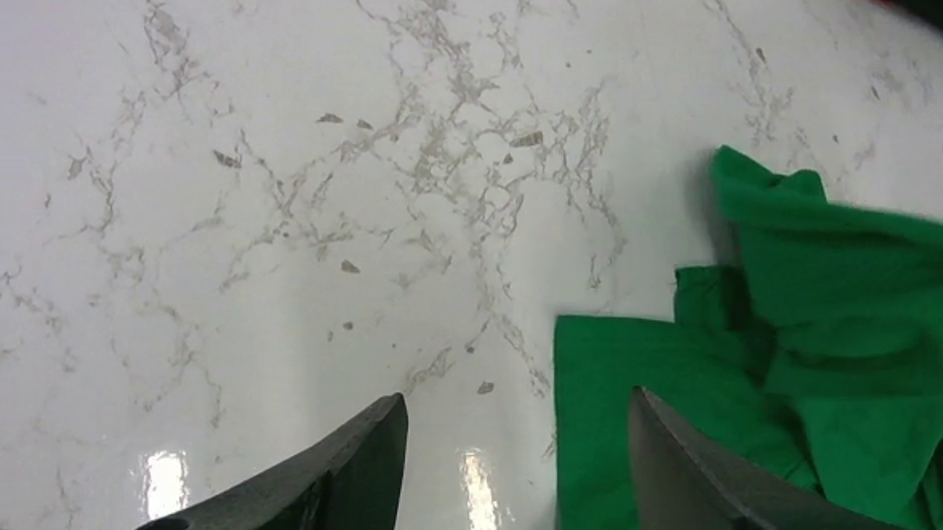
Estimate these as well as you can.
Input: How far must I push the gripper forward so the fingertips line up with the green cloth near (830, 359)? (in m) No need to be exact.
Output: 0.13
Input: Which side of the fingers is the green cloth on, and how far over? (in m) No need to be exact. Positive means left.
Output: -0.18
